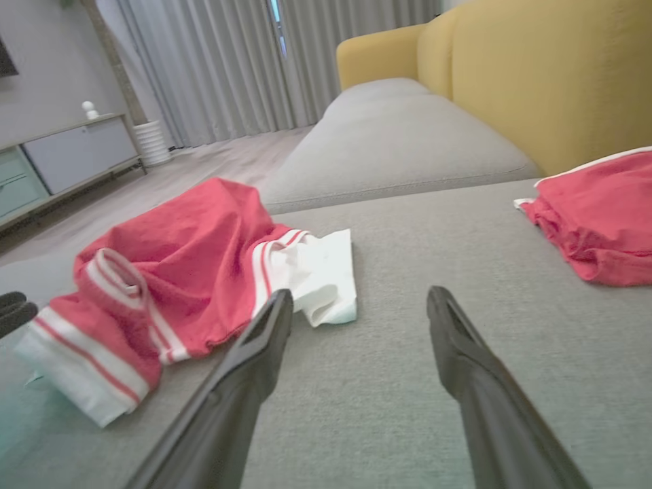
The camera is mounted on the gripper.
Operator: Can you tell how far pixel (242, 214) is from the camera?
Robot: The depth is 32.1 centimeters.
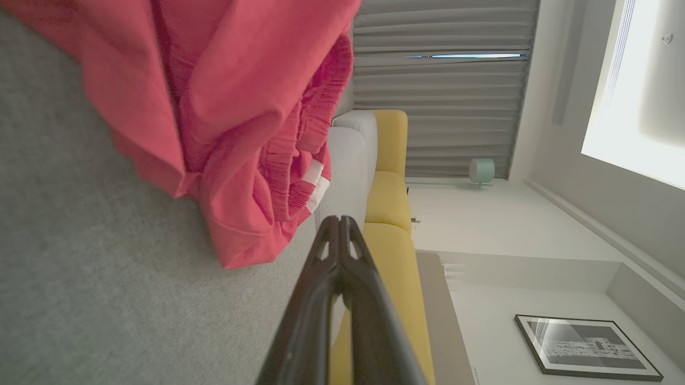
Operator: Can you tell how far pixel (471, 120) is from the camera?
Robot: The depth is 346.8 centimeters.
